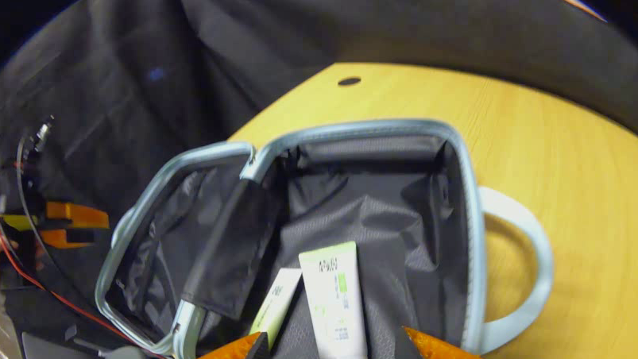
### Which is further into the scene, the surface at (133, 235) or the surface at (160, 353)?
surface at (133, 235)

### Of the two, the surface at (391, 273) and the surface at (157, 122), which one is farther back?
surface at (157, 122)

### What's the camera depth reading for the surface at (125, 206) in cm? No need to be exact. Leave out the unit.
62

